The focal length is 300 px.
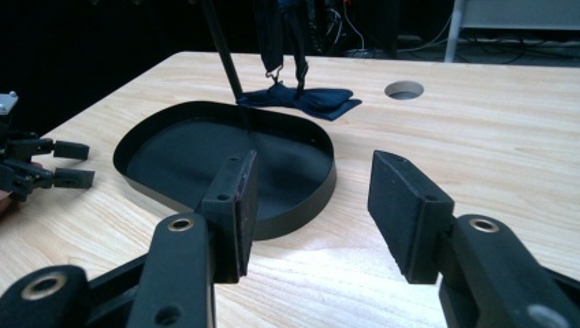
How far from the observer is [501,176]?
0.267 m

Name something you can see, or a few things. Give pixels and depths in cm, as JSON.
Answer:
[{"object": "tray", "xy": [205, 155], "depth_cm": 37.8}]

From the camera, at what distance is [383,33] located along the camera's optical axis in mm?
1621

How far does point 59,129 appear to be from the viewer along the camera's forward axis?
0.532m

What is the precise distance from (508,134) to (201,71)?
517mm

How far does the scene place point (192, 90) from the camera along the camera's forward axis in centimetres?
53.7

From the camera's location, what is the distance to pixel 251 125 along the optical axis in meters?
0.386

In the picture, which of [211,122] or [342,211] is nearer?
[342,211]

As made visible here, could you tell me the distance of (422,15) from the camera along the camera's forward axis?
5.918 ft

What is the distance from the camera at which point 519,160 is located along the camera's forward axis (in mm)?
276

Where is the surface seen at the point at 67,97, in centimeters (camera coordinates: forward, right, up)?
(99.7, -75.0, 22.3)

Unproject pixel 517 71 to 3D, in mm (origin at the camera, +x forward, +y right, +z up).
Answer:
(379, 293, 118)

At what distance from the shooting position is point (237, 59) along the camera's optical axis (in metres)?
0.598

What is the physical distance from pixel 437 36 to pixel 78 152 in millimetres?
1989

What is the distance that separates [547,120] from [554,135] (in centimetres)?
2.5

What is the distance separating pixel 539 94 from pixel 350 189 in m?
0.252

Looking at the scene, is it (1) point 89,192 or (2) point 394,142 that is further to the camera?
(1) point 89,192

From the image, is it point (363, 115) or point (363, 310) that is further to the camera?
point (363, 115)
